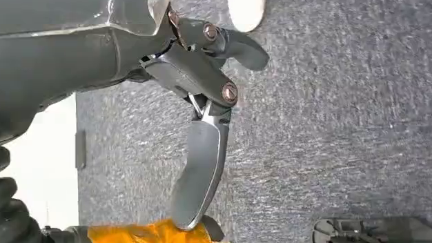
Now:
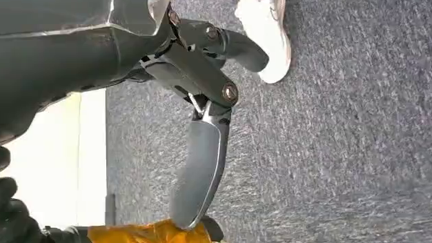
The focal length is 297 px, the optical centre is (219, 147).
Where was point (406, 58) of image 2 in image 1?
[362, 20]
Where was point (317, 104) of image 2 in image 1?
[283, 55]
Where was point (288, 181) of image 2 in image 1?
[251, 124]
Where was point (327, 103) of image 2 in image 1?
[292, 55]
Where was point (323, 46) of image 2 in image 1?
[294, 0]
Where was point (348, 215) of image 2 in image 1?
[298, 154]
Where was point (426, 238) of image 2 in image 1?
[356, 173]
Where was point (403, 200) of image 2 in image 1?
[343, 143]
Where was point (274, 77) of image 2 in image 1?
[247, 27]
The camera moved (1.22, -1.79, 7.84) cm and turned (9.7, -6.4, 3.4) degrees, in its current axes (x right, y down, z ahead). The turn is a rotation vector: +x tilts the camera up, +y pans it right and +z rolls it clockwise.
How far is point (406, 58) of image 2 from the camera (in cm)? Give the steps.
In image 1: (362, 20)
Lens distortion: small
Without the rotation = (362, 20) rotated by (-9.7, 6.4, -3.4) degrees = (389, 61)
Parallax in x = 389 - 406 = -17 px
Pixels from centre = 389 - 219 = 170 px
Depth = (focal length * move right - pixels from centre * move ahead) / parallax = (297 * 1.22 - 170 * 7.84) / (-17) = (362.34 - 1332.8) / (-17) = -970.46 / (-17) = 57.1 cm
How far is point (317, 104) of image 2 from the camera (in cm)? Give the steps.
In image 1: (283, 55)
Lens distortion: small
Without the rotation = (283, 55) rotated by (-9.7, 6.4, -3.4) degrees = (311, 101)
Parallax in x = 311 - 317 = -6 px, too small to triangulate
Depth: about 68.1 cm
